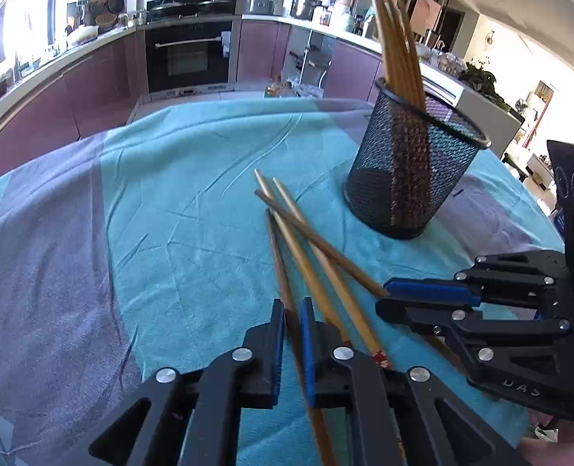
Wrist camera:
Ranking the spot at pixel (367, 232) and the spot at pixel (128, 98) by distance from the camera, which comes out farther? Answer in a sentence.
Comparing the spot at pixel (128, 98) and the spot at pixel (367, 232), the more distant object is the spot at pixel (128, 98).
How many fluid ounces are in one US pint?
16 fluid ounces
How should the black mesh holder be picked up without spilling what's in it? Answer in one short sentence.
Grip it firmly by its sides and keep it upright.
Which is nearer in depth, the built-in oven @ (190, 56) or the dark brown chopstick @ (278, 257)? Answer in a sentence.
Of the built-in oven @ (190, 56) and the dark brown chopstick @ (278, 257), the lower depth value goes to the dark brown chopstick.
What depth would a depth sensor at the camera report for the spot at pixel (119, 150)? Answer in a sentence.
The distance from the camera to the spot at pixel (119, 150) is 0.178 m.
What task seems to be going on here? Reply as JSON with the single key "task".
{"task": "picking up chopsticks from the table, probably to put them in the mesh holder"}
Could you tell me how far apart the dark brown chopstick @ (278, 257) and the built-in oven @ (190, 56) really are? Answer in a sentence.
distance from the dark brown chopstick @ (278, 257) to the built-in oven @ (190, 56) is roughly 2.274 m
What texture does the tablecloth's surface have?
Creased and wrinkled
